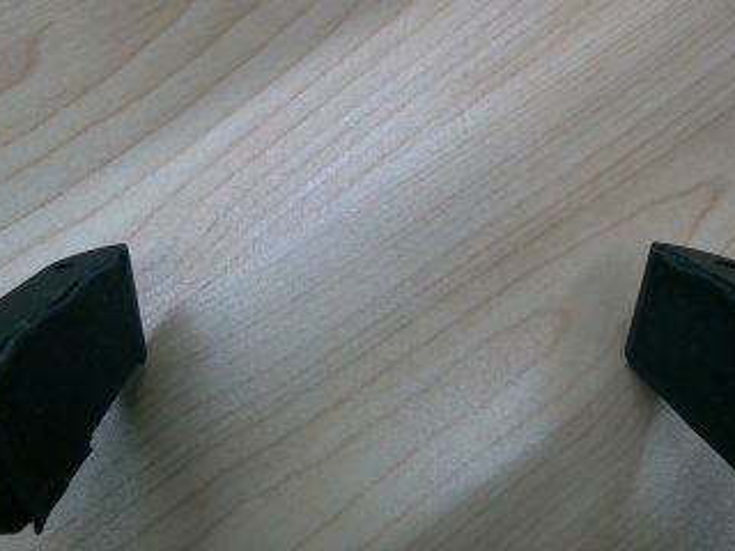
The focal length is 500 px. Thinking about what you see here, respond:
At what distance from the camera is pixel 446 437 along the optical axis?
0.299 ft

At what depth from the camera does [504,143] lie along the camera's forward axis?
11.5 cm

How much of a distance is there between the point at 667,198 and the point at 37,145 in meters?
0.142

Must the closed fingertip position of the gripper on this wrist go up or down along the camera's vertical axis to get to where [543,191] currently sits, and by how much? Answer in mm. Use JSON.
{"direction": "up", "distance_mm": 21}

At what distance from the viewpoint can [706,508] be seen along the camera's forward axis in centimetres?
8.8

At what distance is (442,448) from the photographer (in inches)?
3.55

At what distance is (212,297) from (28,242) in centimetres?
4.2

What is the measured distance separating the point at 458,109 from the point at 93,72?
8.9 centimetres

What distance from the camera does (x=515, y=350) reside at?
9.8 cm

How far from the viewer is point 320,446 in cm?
9.0

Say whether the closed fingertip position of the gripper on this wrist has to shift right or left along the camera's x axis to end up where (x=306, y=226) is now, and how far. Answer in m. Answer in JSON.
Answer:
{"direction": "left", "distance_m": 0.019}

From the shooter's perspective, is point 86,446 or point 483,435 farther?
point 483,435

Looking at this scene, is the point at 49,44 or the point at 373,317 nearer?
the point at 373,317

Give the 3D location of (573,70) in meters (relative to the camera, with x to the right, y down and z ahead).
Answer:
(0.051, -0.051, 0.124)

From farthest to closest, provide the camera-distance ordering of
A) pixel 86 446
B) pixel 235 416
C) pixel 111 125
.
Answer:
pixel 111 125
pixel 235 416
pixel 86 446

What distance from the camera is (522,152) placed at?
11.5 centimetres

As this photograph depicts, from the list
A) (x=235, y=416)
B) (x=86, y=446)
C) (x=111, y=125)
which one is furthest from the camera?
(x=111, y=125)

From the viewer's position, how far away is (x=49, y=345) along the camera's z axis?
62mm

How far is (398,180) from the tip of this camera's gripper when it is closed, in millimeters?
23

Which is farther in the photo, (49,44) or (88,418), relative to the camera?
(49,44)

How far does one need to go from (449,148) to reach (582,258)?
0.124ft

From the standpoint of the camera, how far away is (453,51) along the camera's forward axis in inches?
4.92

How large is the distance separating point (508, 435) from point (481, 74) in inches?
3.32

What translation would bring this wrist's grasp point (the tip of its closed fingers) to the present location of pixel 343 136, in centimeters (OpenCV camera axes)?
(-1.2, -3.4, 0.2)

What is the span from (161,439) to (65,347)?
0.032 m

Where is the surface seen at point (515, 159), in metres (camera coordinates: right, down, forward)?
(0.033, -0.026, 0.114)

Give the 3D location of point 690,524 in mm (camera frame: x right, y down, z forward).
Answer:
(56, 43, 87)
